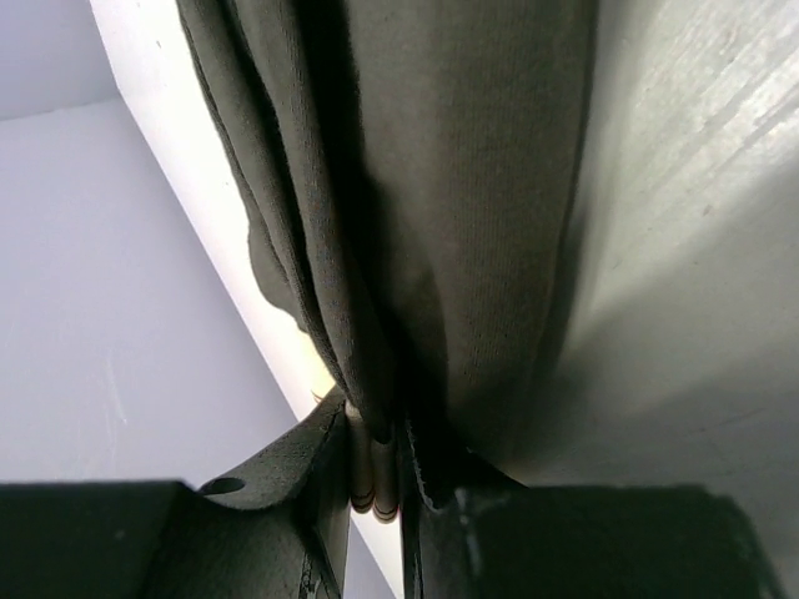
At what distance from the camera does the dark cloth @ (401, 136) appear in meters?
~0.083 m

L/R offset to the dark cloth from the tips in meters?
Right by 0.007 m

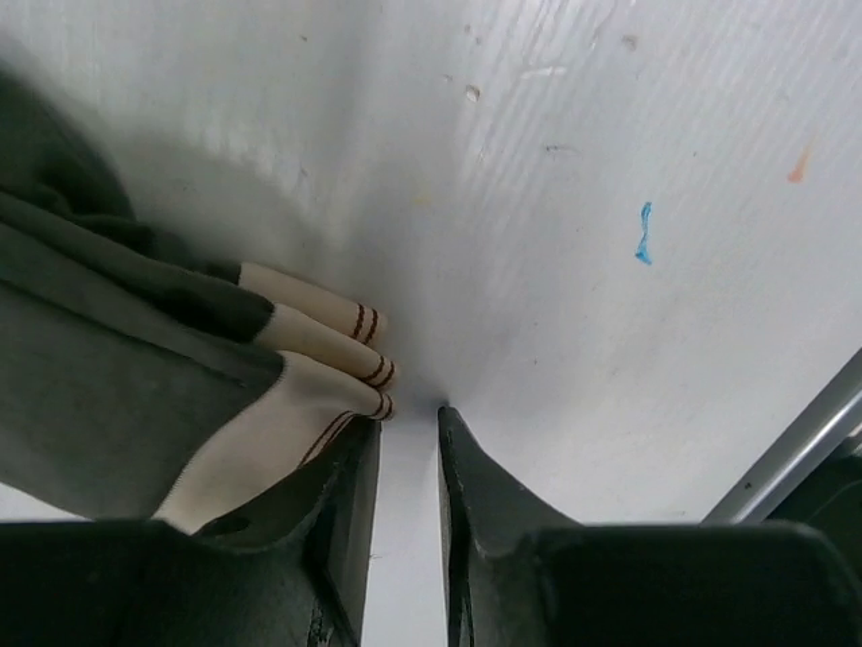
At what distance from the camera does the cloth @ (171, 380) appear in meters?
~0.104 m

L/R offset to the cloth from the tips in meters?
Left by 0.045 m

